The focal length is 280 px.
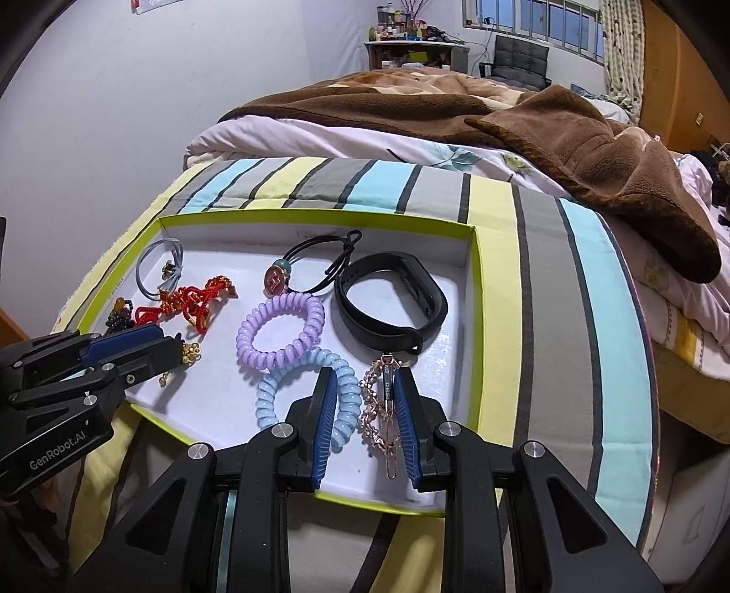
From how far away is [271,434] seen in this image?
0.075 m

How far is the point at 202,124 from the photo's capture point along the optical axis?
0.960 meters

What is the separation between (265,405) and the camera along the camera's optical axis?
12.5 cm

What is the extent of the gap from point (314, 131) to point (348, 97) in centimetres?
17.2

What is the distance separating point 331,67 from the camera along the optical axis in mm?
1400

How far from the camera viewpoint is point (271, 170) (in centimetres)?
28.6

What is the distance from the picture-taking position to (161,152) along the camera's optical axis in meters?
0.859

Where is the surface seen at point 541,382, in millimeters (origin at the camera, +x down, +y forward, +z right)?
(41, 126, 96)

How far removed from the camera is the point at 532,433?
11.1 cm

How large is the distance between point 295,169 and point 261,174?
0.043 m

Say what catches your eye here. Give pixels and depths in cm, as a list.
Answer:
- tray (472, 328): 12.8 cm

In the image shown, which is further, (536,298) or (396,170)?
(396,170)

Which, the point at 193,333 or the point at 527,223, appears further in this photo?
the point at 527,223

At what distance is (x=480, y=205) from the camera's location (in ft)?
0.714

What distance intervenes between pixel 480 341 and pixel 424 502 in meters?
0.076

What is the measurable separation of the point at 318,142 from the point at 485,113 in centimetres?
38.9

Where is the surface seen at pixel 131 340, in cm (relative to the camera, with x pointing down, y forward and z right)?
(2.0, 12.3, -13.7)

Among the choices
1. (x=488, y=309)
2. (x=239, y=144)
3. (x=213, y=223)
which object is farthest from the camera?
(x=239, y=144)
